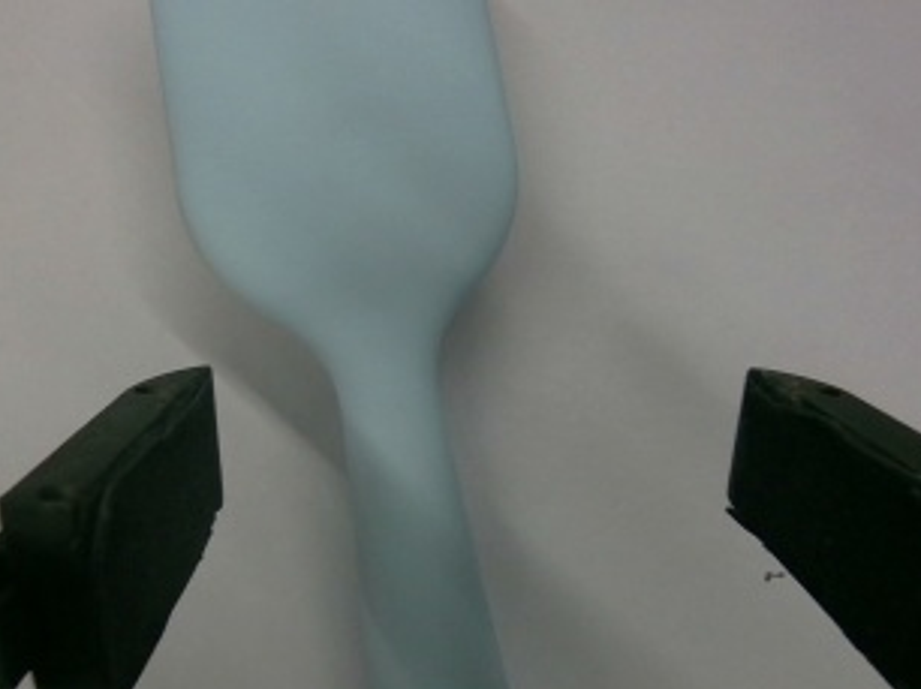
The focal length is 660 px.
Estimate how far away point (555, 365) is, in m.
0.17
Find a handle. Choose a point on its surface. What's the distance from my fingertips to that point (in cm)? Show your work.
Where the fingertips would meet: at (468, 397), depth: about 11.2 cm
Handle: at (434, 657), depth: about 12.0 cm
Forward = object depth - fingertip depth = 12.0 - 11.2 = 0.8 cm
Right of the fingertips: about -0.6 cm
Down from the fingertips: about 4.8 cm
Total distance = sqrt(forward^2 + right^2 + down^2) = sqrt(0.8^2 + (-0.6)^2 + 4.8^2) = 4.9 cm
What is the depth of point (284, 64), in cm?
13.1
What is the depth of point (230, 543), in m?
0.15
